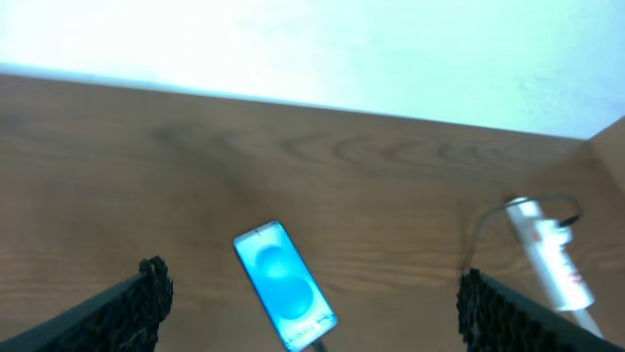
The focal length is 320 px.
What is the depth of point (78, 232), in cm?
37.6
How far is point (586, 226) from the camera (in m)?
0.678
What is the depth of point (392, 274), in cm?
47.4
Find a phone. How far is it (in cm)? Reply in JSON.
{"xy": [303, 317], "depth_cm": 39.4}
